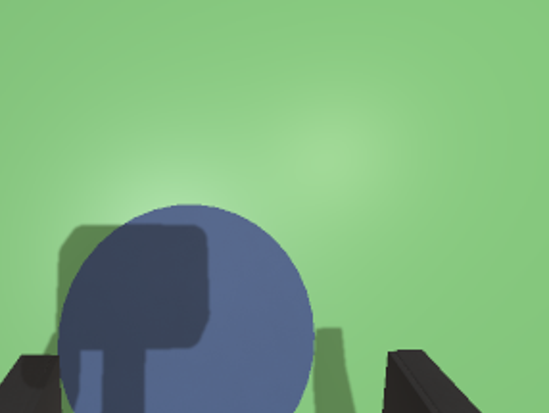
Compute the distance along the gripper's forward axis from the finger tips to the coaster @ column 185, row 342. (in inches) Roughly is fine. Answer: Close to 2 in.
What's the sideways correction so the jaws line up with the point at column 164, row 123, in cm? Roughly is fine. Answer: Looks like 2 cm to the left.
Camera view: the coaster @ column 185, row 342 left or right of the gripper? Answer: My answer: left.
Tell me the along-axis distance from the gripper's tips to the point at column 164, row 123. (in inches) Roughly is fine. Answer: That'd be 3 in.
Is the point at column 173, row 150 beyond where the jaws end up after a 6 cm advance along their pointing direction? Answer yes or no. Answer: Yes
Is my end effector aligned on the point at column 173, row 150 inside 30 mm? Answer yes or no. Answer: No
